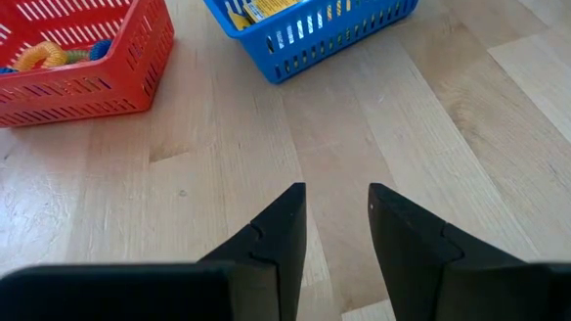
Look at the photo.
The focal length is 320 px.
[request] Say whether the arm needs to shift left or right to align with the red basket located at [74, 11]. Format: JSON
[reply] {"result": "left"}
[request] Ignoring left-right and up-down, how far ahead of the fingers along the approach axis is the red basket, in mm? Roughly is fine. Format: JSON
[reply] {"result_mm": 188}
[request] Self-check: in my camera frame, up or down to aim at the red basket? Format: JSON
[reply] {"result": "up"}
